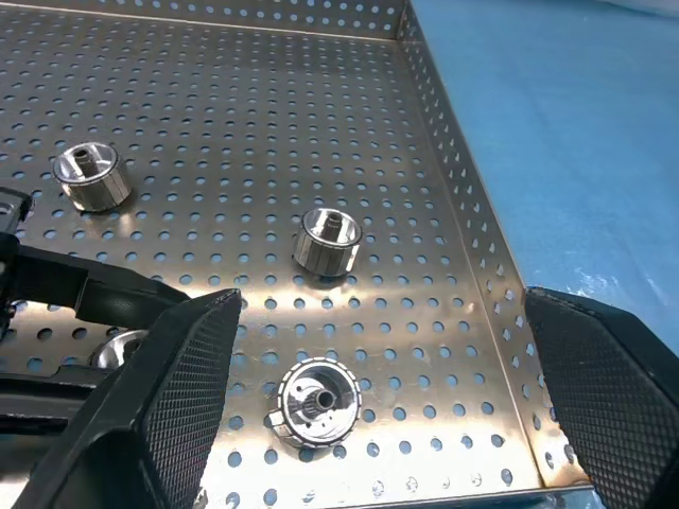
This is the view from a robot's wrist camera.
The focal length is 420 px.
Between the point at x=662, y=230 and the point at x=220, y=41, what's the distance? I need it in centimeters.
40.8 cm
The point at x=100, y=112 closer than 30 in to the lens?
Yes
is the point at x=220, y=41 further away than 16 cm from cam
Yes
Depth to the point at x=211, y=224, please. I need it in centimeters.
25.4 cm
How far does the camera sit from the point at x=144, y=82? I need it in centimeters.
33.6 cm
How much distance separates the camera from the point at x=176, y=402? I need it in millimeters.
67 mm
